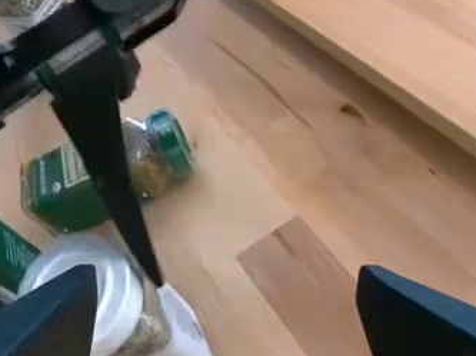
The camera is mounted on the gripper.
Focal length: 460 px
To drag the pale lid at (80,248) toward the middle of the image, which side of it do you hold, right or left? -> Right
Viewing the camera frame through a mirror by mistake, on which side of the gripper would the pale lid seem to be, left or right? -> Right
